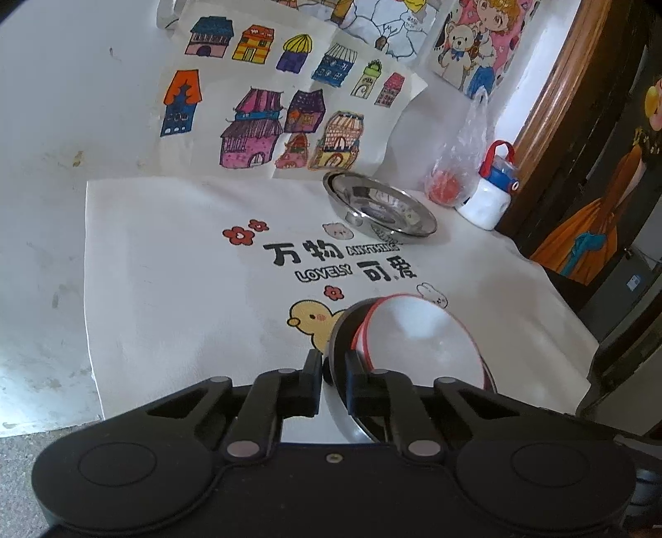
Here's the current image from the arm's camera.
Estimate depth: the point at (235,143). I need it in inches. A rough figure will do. 14 in.
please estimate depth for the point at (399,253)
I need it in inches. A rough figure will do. 15 in.
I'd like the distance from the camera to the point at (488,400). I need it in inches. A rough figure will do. 3 in.
